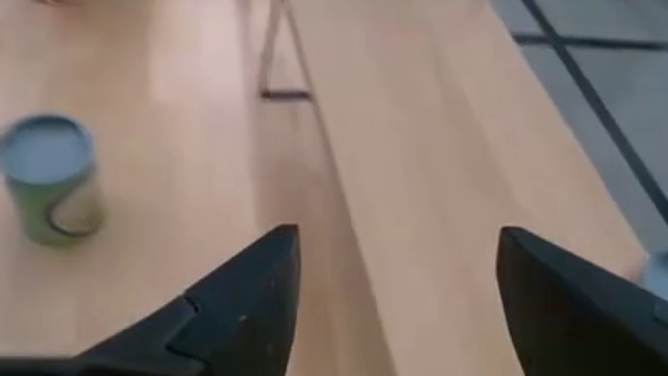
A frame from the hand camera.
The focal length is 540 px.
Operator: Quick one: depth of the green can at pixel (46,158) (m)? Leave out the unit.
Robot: 0.377
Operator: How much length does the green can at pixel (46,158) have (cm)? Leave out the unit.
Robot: 10.0
